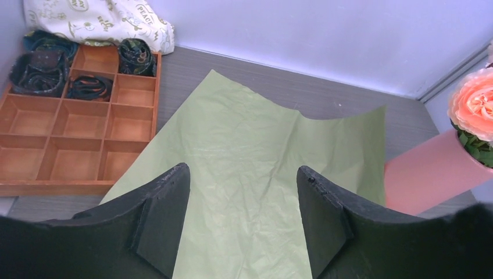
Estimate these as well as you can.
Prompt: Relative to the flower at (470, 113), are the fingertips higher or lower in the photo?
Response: Lower.

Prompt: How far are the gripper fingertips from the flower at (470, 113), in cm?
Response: 27.8 cm.

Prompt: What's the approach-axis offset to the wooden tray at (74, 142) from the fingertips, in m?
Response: 0.208 m.

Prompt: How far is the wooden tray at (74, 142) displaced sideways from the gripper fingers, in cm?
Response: Left 31.0 cm.

